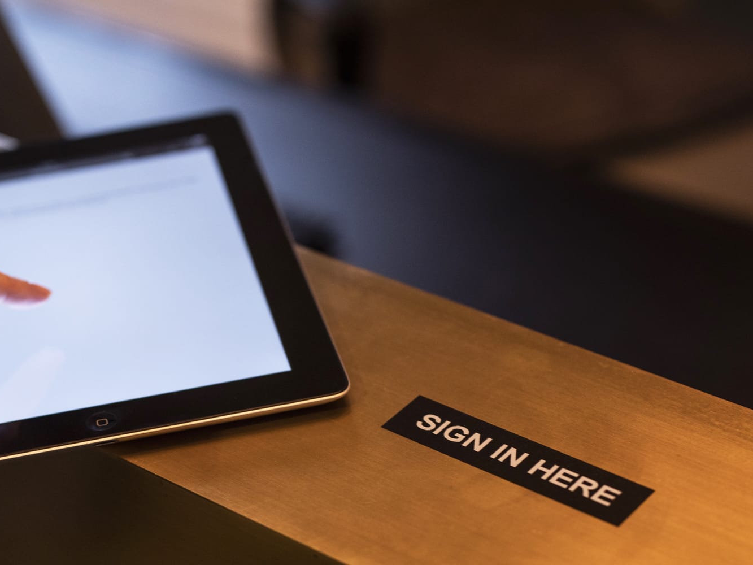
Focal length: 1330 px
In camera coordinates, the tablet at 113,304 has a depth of 20 inches.
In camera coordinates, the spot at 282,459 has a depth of 18 inches.
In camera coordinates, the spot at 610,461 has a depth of 18 inches.
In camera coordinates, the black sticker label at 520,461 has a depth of 18 inches.
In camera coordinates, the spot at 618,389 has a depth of 19 inches.
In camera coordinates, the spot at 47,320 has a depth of 20 inches.
